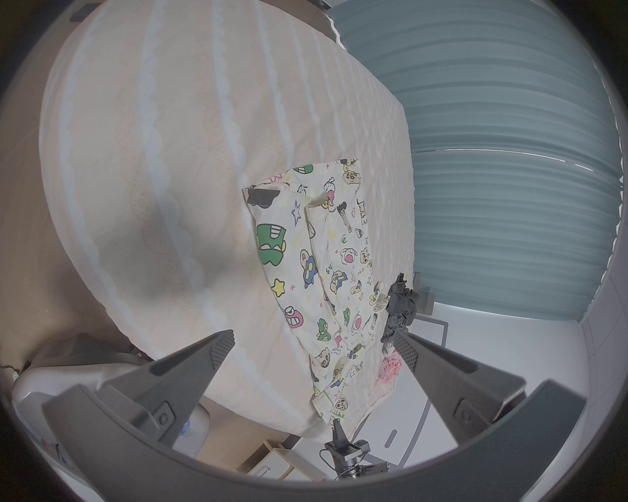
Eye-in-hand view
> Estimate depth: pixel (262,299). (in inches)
7.7 in or so.
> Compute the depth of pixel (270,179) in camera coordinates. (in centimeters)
Close to 18.6 cm.
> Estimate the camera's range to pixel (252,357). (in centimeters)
Looks like 18.9 cm.
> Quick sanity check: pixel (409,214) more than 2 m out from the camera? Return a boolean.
False
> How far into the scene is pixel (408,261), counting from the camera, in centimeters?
Estimated at 111.1 cm.
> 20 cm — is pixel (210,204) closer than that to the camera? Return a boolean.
True
